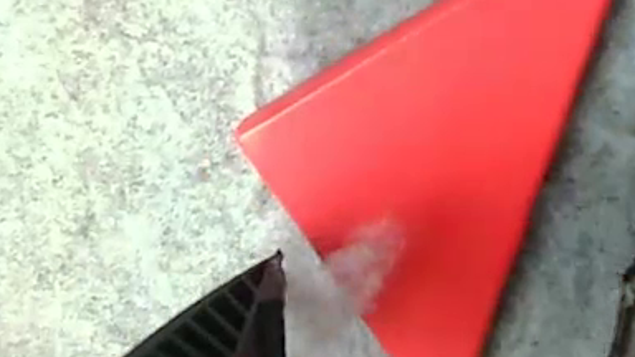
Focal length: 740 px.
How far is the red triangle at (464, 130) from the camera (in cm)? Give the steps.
Real span: about 4.0 cm
Endpoints: (315, 74), (551, 163)
Apparent span = sqrt((551 - 315)^2 + (163 - 74)^2) = 252 px
Depth = focal length * real span / apparent span = 740 * 4.0 / 252 = 11.7 cm
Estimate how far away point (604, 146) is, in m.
0.122
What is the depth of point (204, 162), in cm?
13.4
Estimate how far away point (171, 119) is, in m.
0.131
